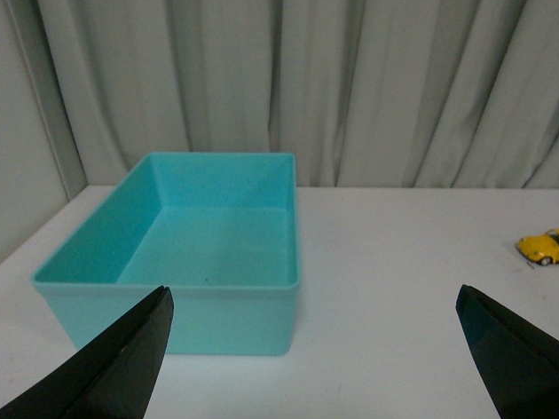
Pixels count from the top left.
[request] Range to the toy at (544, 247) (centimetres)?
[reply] 50.2 centimeters
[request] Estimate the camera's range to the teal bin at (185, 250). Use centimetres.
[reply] 52.1 centimeters
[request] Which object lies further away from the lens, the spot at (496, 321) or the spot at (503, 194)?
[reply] The spot at (503, 194)
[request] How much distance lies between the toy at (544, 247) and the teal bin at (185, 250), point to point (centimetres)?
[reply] 51.8 centimeters
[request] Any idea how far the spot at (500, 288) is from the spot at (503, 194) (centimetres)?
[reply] 31.1 centimeters
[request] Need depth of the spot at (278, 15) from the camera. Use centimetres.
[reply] 52.1 centimeters
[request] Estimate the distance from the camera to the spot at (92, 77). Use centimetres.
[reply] 55.9 centimeters
